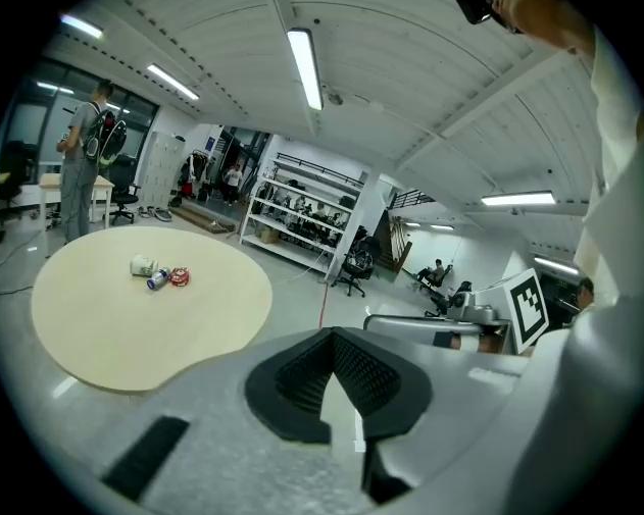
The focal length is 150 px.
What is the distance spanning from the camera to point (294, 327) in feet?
4.84

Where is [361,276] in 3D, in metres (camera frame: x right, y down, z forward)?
(0.701, 0.344, 2.643)

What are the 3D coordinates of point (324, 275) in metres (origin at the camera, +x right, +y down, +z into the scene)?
(0.041, 0.368, 3.053)

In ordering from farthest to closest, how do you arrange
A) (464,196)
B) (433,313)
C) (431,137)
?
(433,313)
(464,196)
(431,137)

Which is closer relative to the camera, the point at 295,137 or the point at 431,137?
the point at 431,137

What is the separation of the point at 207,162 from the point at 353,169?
19.665 ft

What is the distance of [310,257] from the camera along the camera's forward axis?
3.20m

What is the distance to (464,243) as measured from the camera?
3.50 m

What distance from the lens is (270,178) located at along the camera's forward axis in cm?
274.2

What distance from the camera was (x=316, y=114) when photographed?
7.081 feet

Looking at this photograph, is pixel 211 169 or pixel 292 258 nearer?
pixel 292 258

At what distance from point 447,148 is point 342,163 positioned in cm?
588.0

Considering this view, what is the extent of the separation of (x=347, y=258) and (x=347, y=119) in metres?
2.47

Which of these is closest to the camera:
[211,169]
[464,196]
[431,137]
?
[431,137]

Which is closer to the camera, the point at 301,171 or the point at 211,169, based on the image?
the point at 301,171

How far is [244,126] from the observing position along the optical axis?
2894 mm

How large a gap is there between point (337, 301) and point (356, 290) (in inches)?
32.30

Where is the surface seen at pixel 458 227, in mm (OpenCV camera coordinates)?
(4348, -948, 3851)

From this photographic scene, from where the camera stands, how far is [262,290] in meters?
0.64

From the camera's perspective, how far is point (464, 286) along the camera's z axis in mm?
2263

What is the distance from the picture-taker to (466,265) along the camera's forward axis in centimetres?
326.0

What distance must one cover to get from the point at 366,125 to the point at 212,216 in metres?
3.75

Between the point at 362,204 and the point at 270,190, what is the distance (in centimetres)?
201.9
